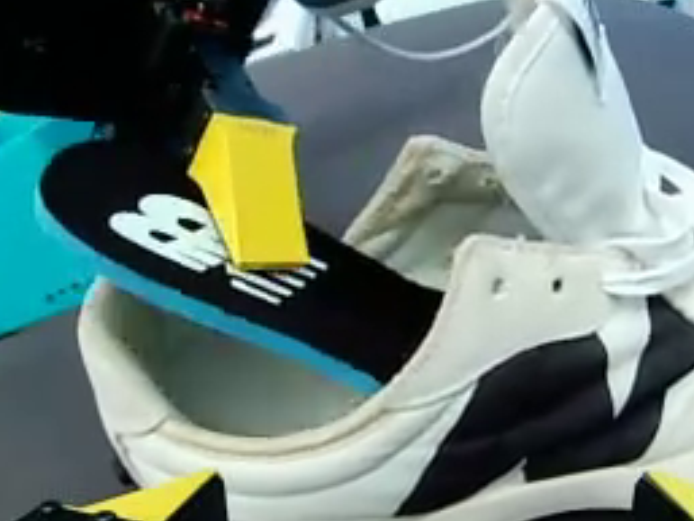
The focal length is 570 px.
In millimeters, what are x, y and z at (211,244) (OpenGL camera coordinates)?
(-34, 4, -141)

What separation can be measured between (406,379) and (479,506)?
5.1cm

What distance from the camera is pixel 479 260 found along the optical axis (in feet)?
0.413

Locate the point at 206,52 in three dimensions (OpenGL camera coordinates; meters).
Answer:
(-0.047, 0.067, -0.175)

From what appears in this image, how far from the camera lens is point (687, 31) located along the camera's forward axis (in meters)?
0.532

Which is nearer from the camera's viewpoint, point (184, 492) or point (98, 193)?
point (184, 492)

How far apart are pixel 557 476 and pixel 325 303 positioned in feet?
0.266

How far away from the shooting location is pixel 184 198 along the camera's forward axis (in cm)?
15.2

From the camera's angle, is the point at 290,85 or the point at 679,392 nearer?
the point at 679,392

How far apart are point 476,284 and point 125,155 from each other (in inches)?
4.06

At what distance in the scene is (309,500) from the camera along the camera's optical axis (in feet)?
0.441

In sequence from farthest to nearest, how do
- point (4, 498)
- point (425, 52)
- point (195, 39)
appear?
point (425, 52)
point (4, 498)
point (195, 39)

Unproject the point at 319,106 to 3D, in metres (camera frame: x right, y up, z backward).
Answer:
(-0.033, 0.172, -0.628)

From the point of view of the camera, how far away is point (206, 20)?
0.179m

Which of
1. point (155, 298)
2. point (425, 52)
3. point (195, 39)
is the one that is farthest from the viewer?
point (425, 52)

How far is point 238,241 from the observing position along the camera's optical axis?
139mm

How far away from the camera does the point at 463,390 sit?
0.422 feet

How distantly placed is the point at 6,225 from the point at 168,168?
0.292 meters

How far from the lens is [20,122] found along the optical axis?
2.238ft

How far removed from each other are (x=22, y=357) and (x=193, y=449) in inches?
12.99

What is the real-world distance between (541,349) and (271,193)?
0.078m

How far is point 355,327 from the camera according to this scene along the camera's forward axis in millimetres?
141

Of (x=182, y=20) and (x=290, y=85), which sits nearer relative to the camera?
(x=182, y=20)
